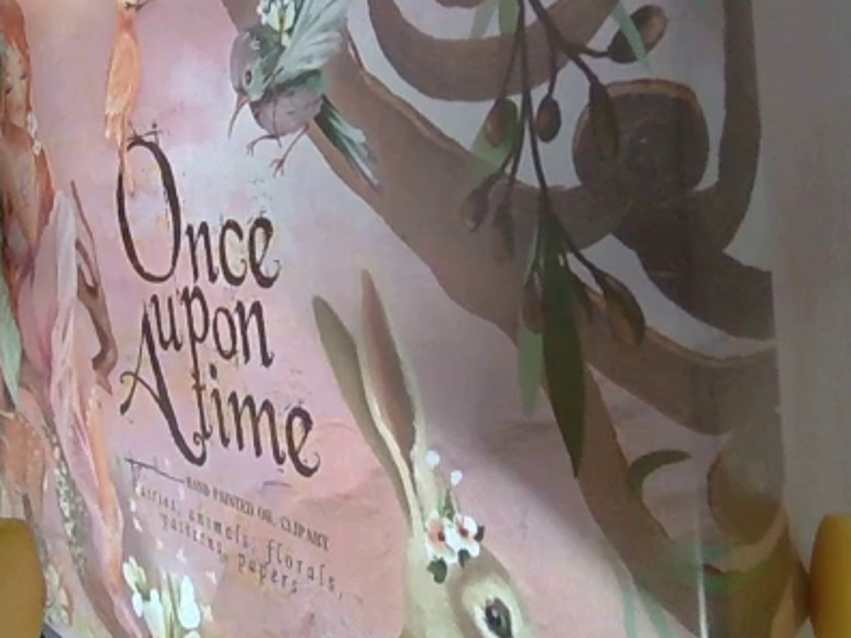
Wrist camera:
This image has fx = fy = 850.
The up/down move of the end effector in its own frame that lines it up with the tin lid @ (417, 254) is 3 centimetres up.
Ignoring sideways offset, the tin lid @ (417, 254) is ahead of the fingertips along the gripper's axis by 2 centimetres.
